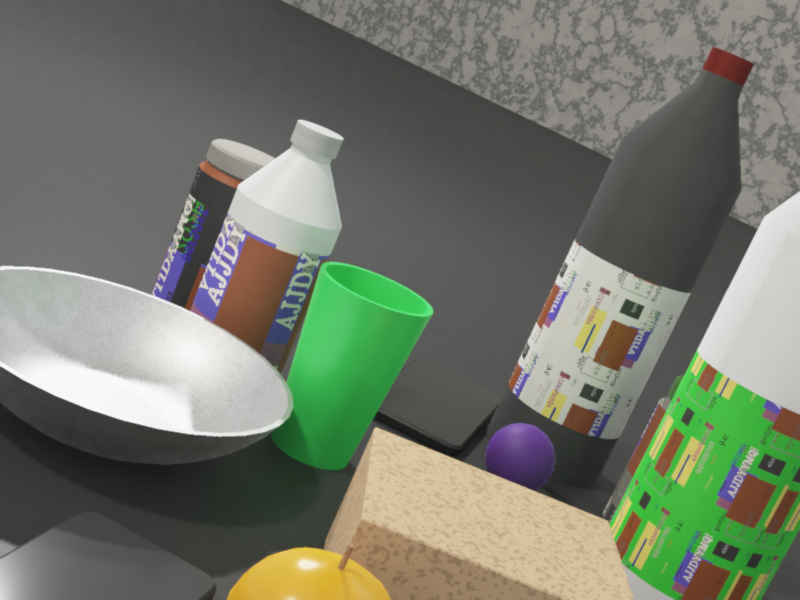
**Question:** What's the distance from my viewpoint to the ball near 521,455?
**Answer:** 29.5 inches

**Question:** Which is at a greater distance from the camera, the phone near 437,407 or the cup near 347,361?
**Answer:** the phone

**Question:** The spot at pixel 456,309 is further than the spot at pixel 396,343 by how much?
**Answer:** 20.5 inches

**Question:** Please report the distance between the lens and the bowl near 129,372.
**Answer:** 27.0 inches

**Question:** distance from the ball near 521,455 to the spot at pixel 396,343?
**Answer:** 5.4 inches

